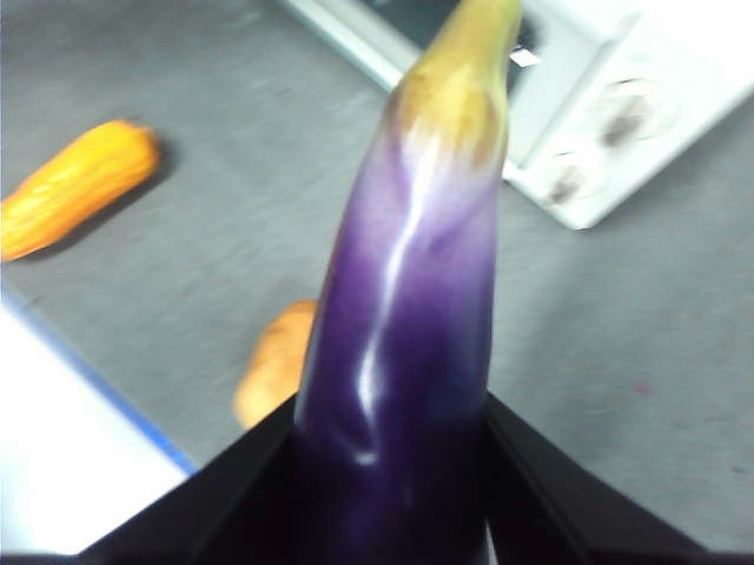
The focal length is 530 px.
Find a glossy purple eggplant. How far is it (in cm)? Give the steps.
Location: (407, 319)
Edge pixels: (326, 275), (493, 287)
Apparent size = sqrt((493 - 326)^2 + (287 - 275)^2) = 167 px
True size ≈ 2.8 cm
Distance from the camera = focal length * true size / apparent size = 530 * 2.8 / 167 = 8.9 cm
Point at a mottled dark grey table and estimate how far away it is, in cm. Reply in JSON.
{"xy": [660, 354], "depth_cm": 41.4}
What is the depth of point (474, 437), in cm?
9.2
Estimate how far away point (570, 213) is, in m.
0.39
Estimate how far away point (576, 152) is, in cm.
34.1
